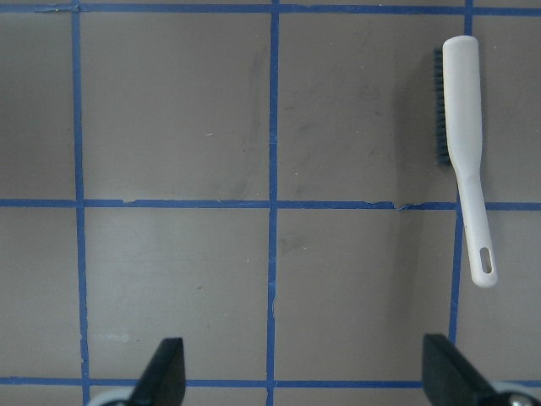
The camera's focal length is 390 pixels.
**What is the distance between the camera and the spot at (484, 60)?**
approx. 19in

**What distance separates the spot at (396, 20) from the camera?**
approx. 19in

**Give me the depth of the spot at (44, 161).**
approx. 19in

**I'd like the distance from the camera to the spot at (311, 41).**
approx. 19in

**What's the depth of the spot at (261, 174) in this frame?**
approx. 19in

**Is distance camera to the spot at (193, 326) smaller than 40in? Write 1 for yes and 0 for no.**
1

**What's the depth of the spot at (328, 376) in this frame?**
approx. 20in

